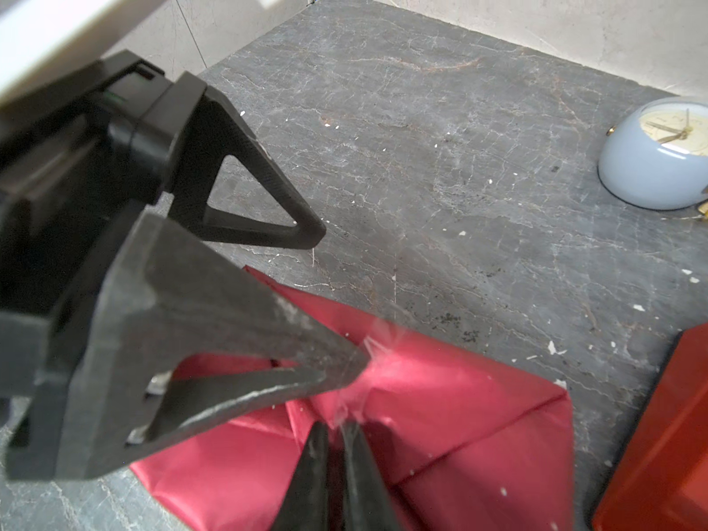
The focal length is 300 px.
Estimate the distance that separates pixel (585, 467) and pixel (283, 383). Report lengths in inches. Format: JSON -> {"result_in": 8.5}
Is the camera more than 15 inches away from pixel (585, 467)? Format: JSON -> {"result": false}
Find the distance between pixel (83, 487) and the camera. Report lengths in inches. Format: JSON -> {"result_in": 8.2}
Distance of pixel (247, 86) from the lens? Report lengths in inches. Format: JSON -> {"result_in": 17.3}
What's the distance from my viewpoint to pixel (642, 24)? Report lengths in inches. Format: JSON -> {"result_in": 14.1}
How much further away from here is pixel (476, 223) than pixel (283, 383)? Report lengths in inches. Format: JSON -> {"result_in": 7.8}
Range to pixel (302, 513)? Report lengths in inches. Format: JSON -> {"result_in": 2.4}
